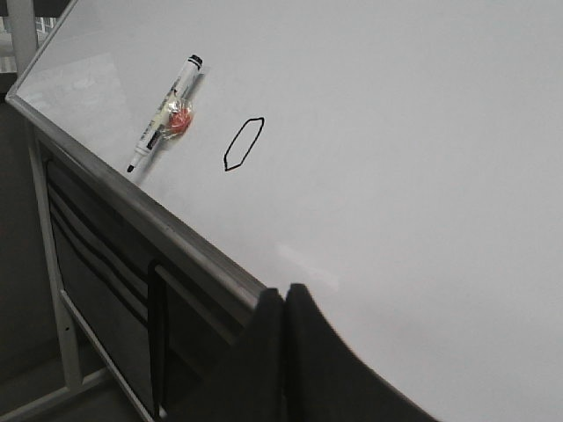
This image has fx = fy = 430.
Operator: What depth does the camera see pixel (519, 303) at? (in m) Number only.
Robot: 0.229
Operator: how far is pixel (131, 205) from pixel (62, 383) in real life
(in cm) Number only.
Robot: 104.4
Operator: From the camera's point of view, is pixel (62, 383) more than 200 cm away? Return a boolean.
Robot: False
